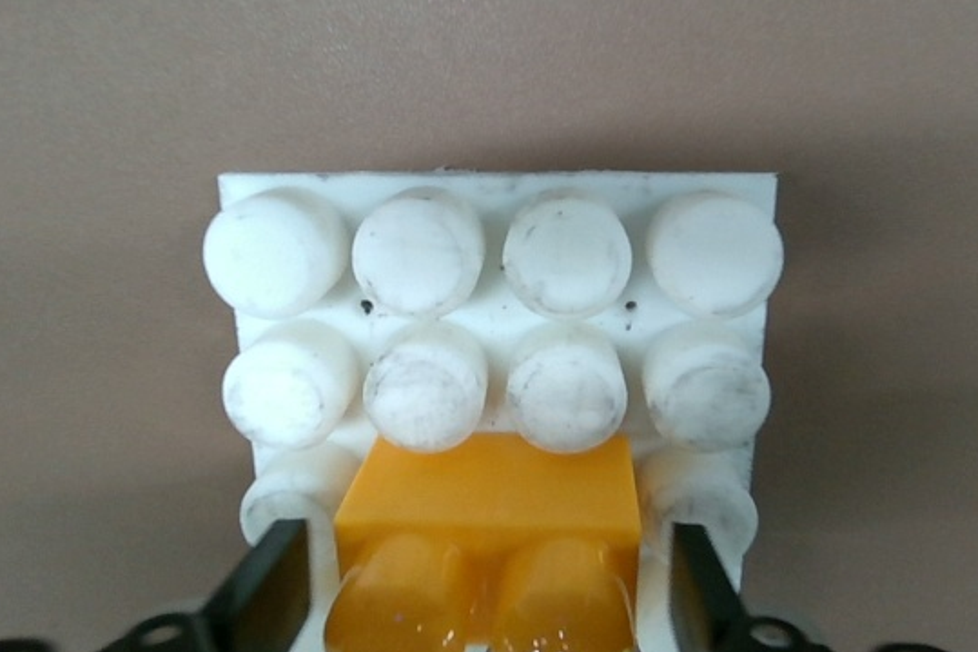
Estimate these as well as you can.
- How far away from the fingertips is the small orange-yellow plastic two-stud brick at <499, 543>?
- 1.1 in away.
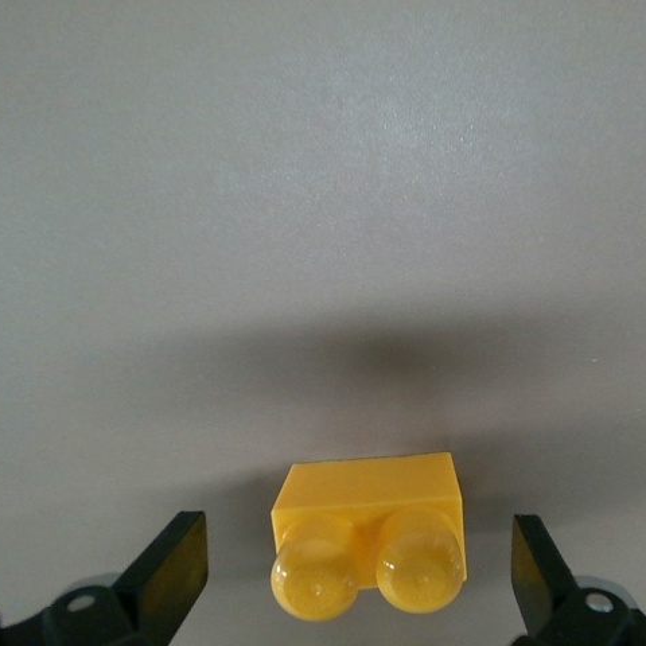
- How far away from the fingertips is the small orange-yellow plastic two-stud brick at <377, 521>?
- 0.2 in away.
